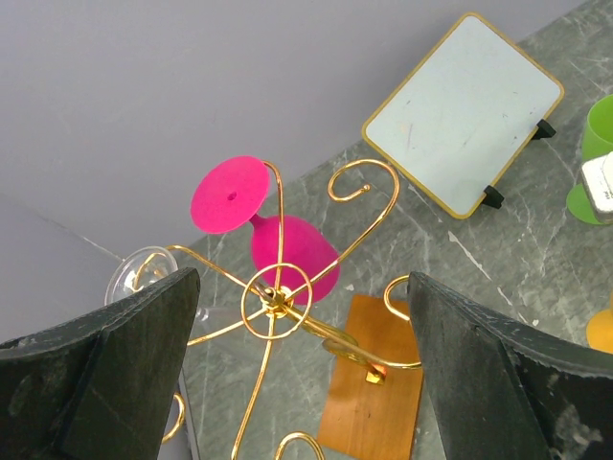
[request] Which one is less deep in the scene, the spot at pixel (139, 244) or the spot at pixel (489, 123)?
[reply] The spot at pixel (489, 123).
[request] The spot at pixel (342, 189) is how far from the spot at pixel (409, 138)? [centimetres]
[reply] 17.6 centimeters.
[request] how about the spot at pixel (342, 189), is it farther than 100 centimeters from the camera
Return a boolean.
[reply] False
